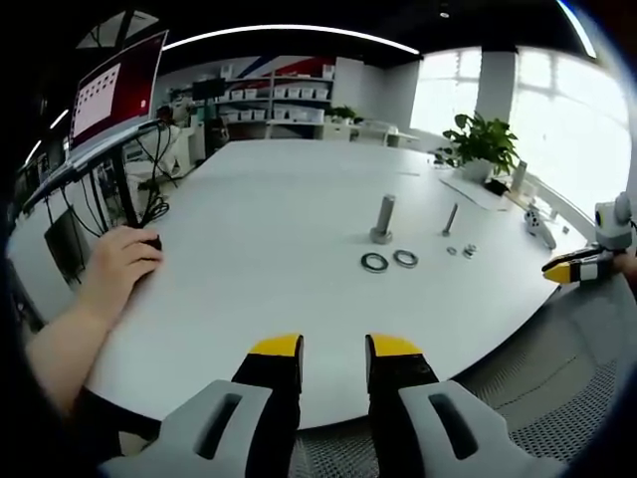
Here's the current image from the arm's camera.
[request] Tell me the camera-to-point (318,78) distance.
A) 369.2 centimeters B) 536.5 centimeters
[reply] A
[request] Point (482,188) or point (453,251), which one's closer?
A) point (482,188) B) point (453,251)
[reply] B
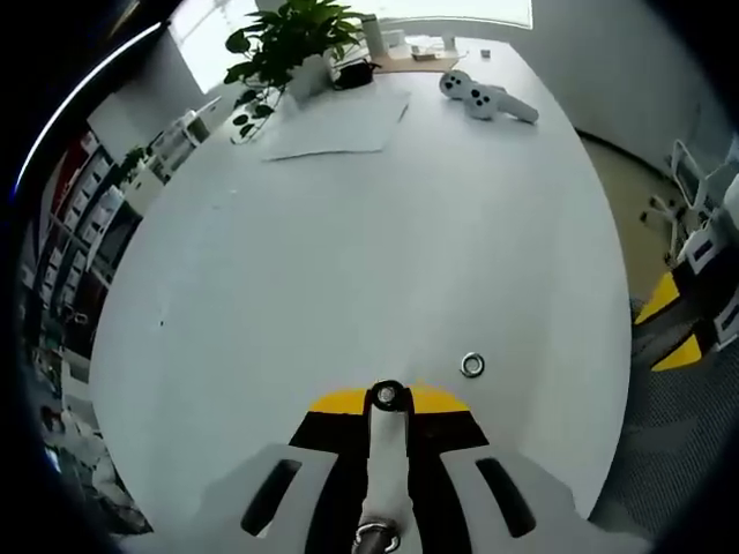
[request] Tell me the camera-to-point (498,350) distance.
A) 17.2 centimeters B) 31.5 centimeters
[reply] A
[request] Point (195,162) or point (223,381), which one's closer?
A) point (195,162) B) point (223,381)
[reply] B
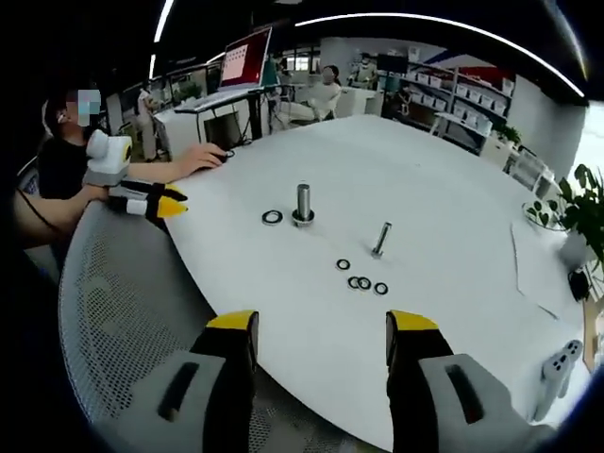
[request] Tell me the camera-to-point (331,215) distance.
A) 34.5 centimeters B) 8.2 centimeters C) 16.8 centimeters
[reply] A
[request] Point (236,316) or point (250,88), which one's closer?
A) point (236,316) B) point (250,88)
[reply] A
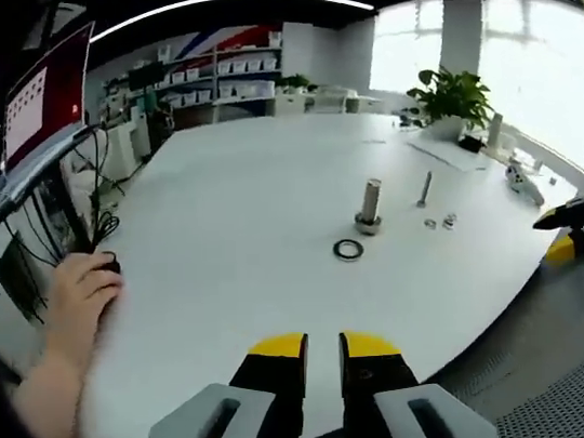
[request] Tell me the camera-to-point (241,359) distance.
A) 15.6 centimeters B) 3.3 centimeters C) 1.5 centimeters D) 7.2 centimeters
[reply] A
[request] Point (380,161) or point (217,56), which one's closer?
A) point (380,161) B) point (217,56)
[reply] A
